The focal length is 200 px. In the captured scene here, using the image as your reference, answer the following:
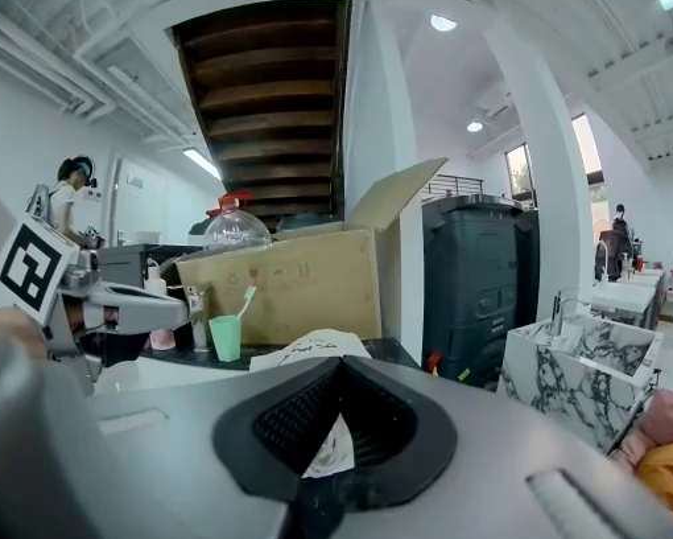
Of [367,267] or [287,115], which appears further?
[287,115]

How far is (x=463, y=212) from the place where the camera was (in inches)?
29.76

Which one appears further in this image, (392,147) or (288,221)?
(288,221)

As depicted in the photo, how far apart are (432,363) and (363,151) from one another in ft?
4.376

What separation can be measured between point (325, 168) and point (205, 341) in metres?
2.052

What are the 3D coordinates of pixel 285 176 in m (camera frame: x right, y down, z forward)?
(-0.561, -1.013, 2.011)

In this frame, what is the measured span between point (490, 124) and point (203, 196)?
588.0 centimetres

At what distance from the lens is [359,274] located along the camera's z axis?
18.30 inches

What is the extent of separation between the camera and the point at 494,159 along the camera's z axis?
3.682 meters

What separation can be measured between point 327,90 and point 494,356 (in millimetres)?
2134

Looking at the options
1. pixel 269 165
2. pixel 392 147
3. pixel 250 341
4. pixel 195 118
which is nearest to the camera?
pixel 250 341

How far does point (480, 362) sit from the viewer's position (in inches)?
31.06

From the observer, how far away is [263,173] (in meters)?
1.983

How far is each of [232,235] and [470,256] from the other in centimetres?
93.6

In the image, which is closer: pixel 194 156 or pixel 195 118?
pixel 195 118

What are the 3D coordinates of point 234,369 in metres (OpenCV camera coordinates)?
(-0.217, 0.214, 0.377)

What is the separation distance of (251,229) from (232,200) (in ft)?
0.435

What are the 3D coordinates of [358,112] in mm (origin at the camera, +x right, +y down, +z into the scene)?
(162, -1199, 1269)

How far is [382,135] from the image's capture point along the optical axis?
807 mm

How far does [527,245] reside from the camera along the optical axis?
3.013ft

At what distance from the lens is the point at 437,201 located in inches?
32.23

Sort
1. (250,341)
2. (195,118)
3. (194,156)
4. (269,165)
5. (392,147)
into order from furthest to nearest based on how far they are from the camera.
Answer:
(194,156), (269,165), (195,118), (392,147), (250,341)

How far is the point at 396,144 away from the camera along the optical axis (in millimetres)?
675
